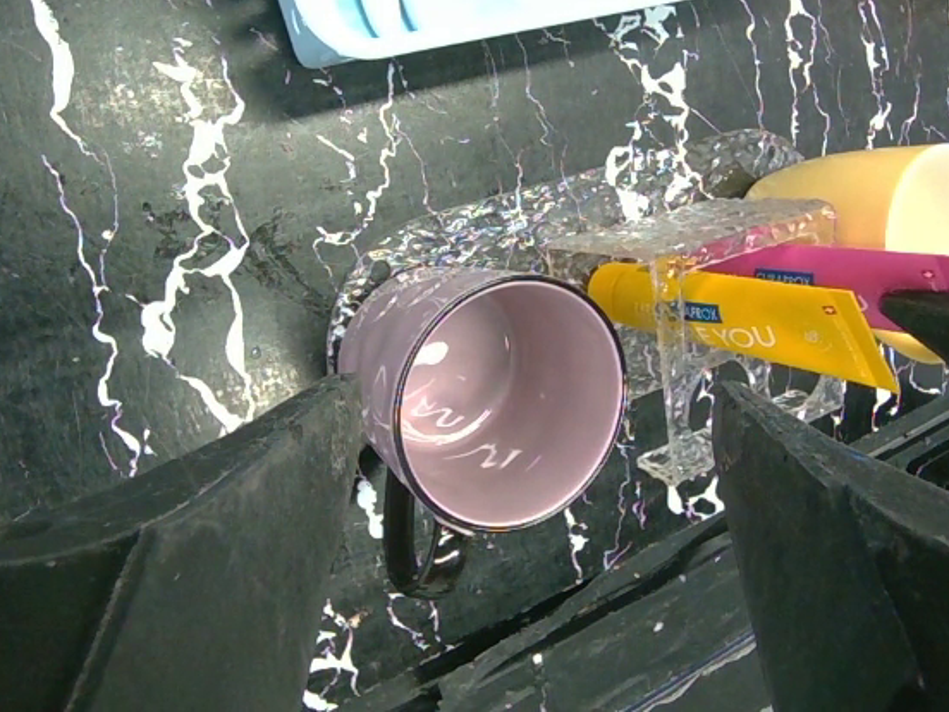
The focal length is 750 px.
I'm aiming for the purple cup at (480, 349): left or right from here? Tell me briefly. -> Hmm, left.
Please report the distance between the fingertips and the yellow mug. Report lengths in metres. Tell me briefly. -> Estimated at 0.246m.
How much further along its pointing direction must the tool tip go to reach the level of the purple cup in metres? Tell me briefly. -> I'd say 0.109m.
